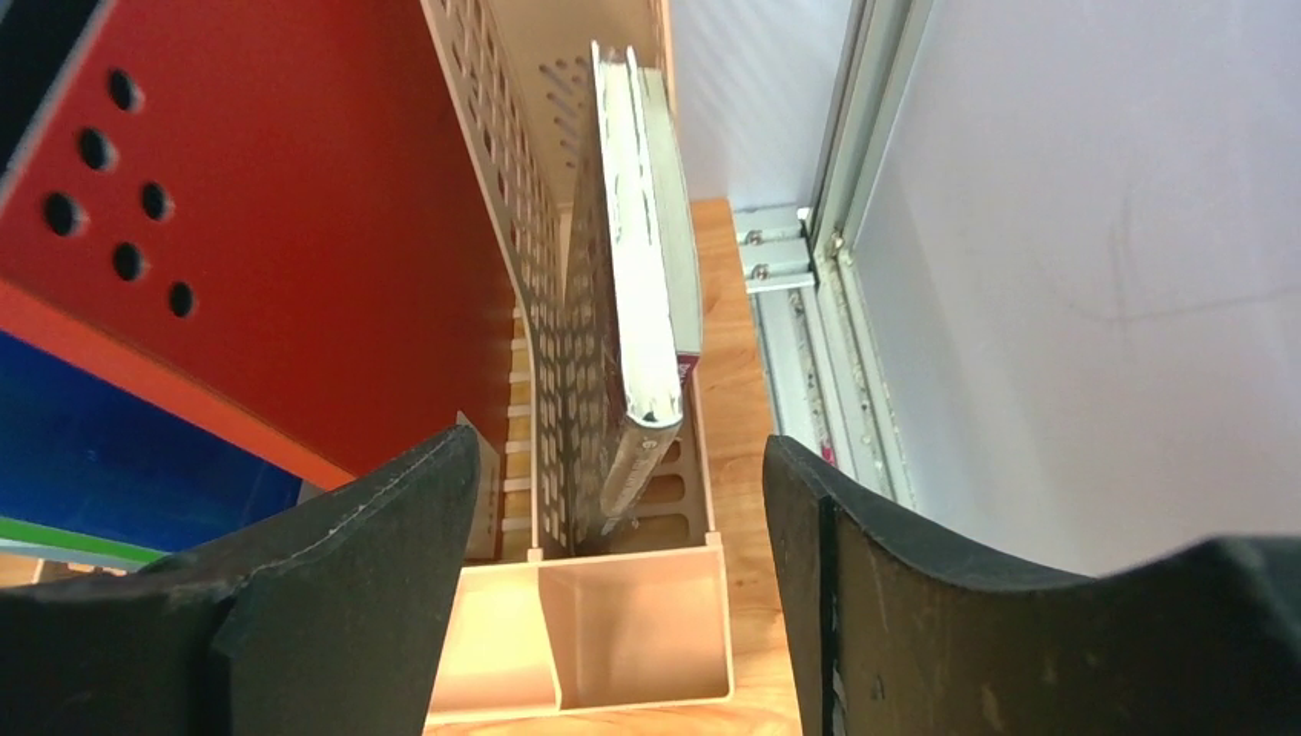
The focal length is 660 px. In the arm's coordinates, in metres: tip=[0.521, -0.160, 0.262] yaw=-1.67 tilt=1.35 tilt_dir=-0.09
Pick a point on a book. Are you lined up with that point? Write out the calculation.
Book: pixel (625, 379)
Where the gripper would land if it went straight down: (667, 596)
Error right in the picture ≈ -0.001 m
Error up in the picture ≈ 0.029 m
Picture right, in the arm's axes = (cos(yaw), sin(yaw)) = (cos(-1.67), sin(-1.67)) = (-0.099, -0.995)
Picture up, in the arm's axes = (-sin(yaw), cos(yaw)) = (0.995, -0.099)
Move = error right × picture right + error up × picture up = -0.001 × (-0.099, -0.995) + 0.029 × (0.995, -0.099) = (0.029, -0.002) m
Goal = tip + move = (0.521, -0.160) + (0.029, -0.002) = (0.550, -0.162) m
Distance to move = √(0.029² + (-0.002)²) = 0.029 m
Lined up (within 0.02 m)? 0.029 ≥ 0.02, so no
